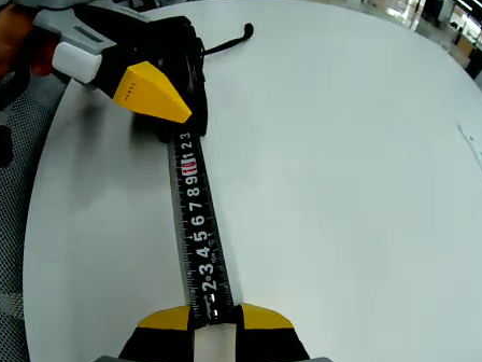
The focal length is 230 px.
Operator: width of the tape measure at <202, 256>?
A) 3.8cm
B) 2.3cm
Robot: B
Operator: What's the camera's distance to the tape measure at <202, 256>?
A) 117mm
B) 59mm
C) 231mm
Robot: A
